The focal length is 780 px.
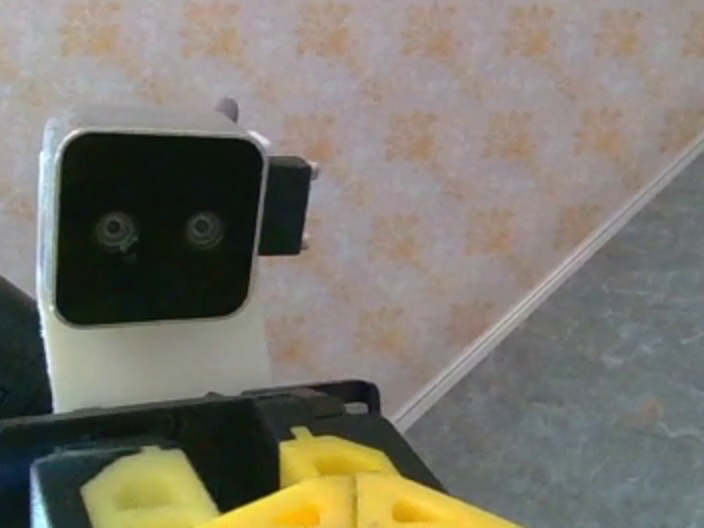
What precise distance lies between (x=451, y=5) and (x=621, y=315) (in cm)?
30.1

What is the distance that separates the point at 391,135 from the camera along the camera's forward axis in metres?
0.697

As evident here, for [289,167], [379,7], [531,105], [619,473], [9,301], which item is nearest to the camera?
[289,167]

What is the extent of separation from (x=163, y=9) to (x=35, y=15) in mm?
98

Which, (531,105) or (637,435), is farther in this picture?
(531,105)

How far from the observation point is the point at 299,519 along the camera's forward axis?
82mm

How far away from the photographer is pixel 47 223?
0.152 m

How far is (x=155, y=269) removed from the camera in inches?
6.34

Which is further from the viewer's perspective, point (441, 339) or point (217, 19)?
point (441, 339)

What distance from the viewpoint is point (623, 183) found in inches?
30.14

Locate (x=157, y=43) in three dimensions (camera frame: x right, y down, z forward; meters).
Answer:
(-0.159, -0.180, 0.627)

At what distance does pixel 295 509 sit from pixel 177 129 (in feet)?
0.305

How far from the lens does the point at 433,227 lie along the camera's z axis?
734mm

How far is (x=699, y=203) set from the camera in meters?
0.621

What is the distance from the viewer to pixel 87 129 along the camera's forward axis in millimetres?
147

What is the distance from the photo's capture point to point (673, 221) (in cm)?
62.7

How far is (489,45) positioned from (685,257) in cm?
25.3

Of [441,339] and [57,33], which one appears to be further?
[441,339]

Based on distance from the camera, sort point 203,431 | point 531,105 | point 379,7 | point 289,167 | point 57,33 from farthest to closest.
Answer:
point 531,105, point 379,7, point 57,33, point 289,167, point 203,431

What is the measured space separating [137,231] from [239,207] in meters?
0.021

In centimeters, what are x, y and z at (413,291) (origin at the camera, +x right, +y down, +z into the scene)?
(5.8, 2.5, 74.9)

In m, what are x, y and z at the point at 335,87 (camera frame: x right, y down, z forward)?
(-0.015, -0.154, 0.672)

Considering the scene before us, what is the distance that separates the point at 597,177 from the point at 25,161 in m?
0.520
